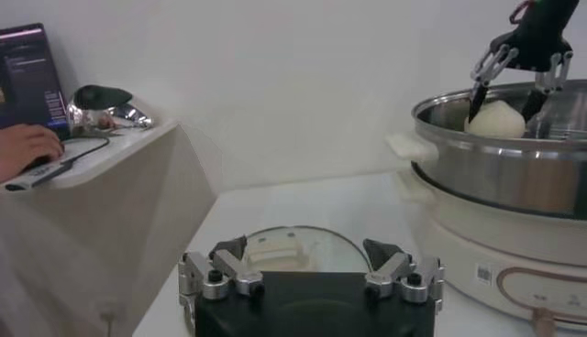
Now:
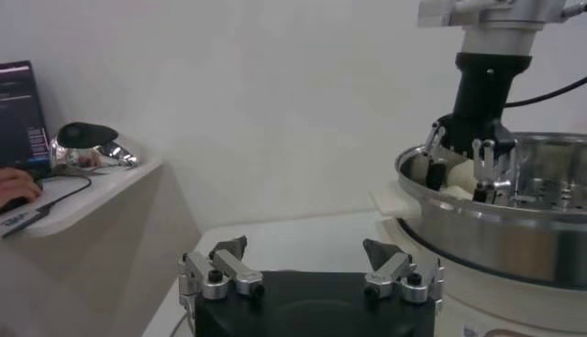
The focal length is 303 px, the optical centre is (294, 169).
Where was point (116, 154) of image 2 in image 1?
[132, 116]
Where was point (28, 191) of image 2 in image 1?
[52, 150]
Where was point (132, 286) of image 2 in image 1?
[151, 247]
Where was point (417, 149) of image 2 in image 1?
[435, 100]
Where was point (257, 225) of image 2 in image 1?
[270, 188]
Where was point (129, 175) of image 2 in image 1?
[145, 135]
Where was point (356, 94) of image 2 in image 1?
[370, 52]
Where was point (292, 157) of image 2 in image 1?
[304, 118]
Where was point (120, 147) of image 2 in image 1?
[135, 109]
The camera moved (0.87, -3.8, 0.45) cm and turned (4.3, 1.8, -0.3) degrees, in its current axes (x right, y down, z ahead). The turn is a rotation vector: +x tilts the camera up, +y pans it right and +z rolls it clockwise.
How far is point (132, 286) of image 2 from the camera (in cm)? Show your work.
Match in image 1: (151, 247)
Lens distortion: small
With the camera's turn undone = (151, 247) rotated by (-4.3, -1.8, 0.3) degrees = (135, 272)
Disparity in y = 272 - 286 = -14 px
Pixels from centre = 272 - 169 = 103 px
Depth = (focal length · move down - pixels from centre · move ahead) / disparity = (303 · (-3.8) - 103 · 0.45) / (-14) = (-1151.4 - 46.35) / (-14) = -1197.75 / (-14) = 85.6 cm
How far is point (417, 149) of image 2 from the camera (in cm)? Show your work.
Match in image 1: (435, 100)
Lens distortion: small
With the camera's turn undone = (435, 100) rotated by (-4.3, -1.8, 0.3) degrees = (422, 125)
Disparity in y = 125 - 149 = -24 px
Pixels from centre = 125 - 169 = -44 px
Depth = (focal length · move down - pixels from centre · move ahead) / disparity = (303 · (-3.8) - (-44) · 0.45) / (-24) = (-1151.4 - (-19.8)) / (-24) = -1131.6 / (-24) = 47.1 cm
